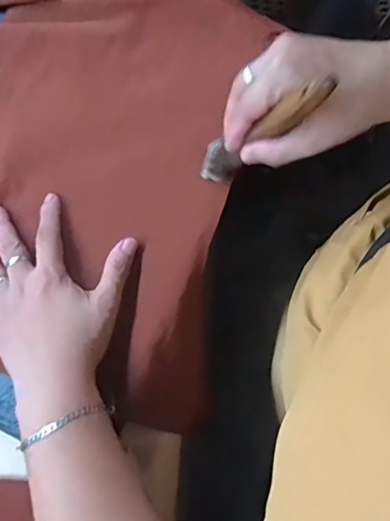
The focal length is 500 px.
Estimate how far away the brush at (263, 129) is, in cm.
36.3
